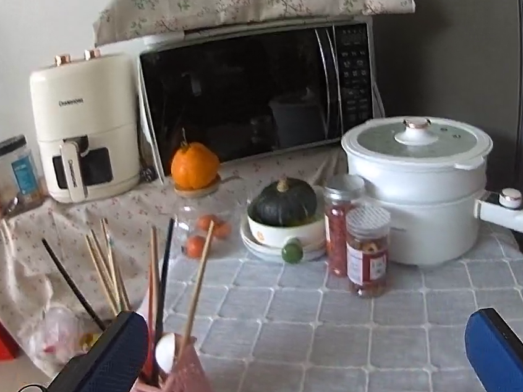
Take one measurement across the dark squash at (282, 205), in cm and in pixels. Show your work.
Physical size: about 7.7 cm
Endpoints: (282, 177), (282, 226)
Apparent size = 226 - 177 = 49 px
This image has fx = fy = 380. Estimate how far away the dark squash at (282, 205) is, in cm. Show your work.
Depth = focal length * physical size / apparent size = 380 * 7.7 / 49 = 59.7 cm
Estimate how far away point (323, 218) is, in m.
0.600
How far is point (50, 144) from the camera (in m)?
0.621
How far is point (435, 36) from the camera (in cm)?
75.3
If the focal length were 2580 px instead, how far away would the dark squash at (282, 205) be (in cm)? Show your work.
Depth = focal length * physical size / apparent size = 2580 * 7.7 / 49 = 405.4 cm
